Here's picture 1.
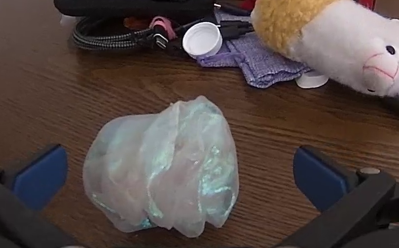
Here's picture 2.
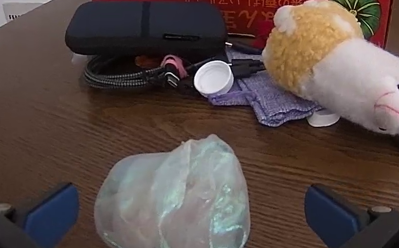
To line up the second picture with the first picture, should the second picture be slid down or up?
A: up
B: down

A

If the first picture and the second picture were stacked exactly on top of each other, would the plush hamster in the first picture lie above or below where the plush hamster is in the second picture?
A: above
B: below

A

